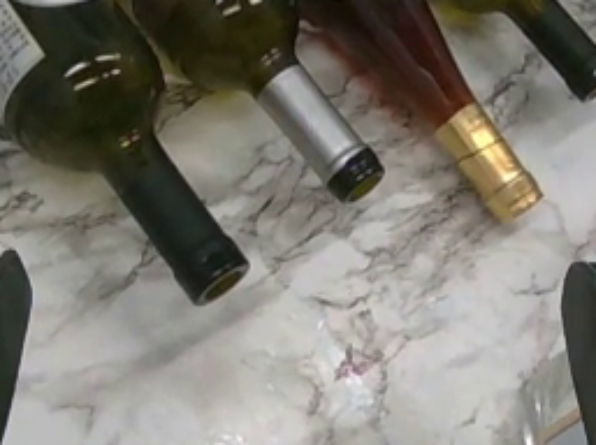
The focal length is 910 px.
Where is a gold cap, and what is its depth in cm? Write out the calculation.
Position in the image: (474, 140)
Endpoints: (454, 116), (525, 210)
Span in the image = √((525 − 454)² + (210 − 116)²) = 118 px
Physical span ≈ 6.3 cm
Depth = focal length × physical span / span in the image = 910 × 6.3 / 118 = 48.6 cm
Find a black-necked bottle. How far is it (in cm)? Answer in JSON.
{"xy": [82, 77], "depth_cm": 38.6}
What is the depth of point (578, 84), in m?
0.530
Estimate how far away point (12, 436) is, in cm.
36.9
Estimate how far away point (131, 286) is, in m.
0.421
